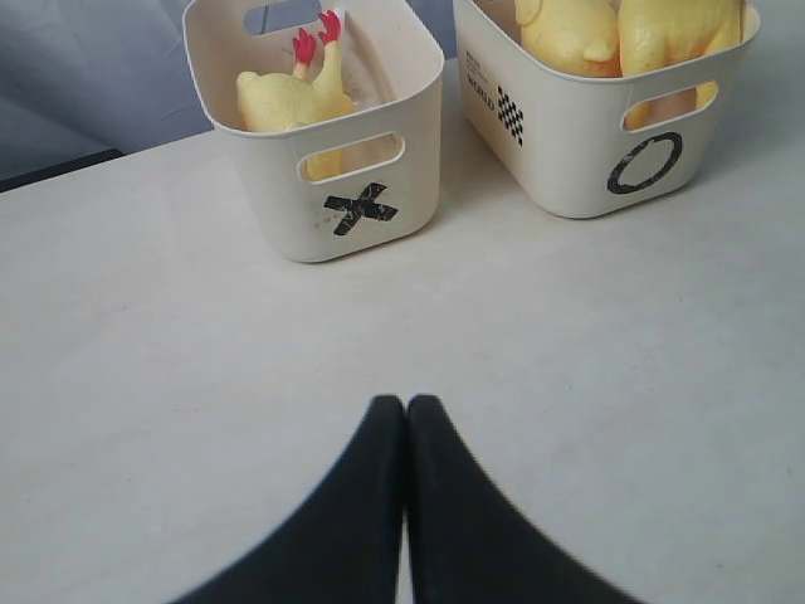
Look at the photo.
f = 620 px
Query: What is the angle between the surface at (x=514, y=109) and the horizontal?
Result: 86 degrees
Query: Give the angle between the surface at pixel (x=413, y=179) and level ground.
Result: 85 degrees
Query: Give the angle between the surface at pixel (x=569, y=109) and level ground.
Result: 90 degrees
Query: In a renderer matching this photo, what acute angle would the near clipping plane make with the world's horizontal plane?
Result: 39 degrees
